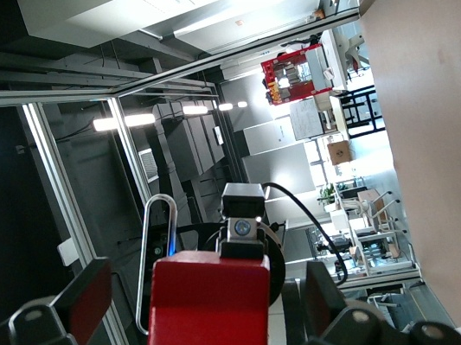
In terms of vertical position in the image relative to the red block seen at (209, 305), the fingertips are further up.
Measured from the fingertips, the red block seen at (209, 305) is 2.1 centimeters away.
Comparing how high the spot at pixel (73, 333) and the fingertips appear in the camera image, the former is lower.
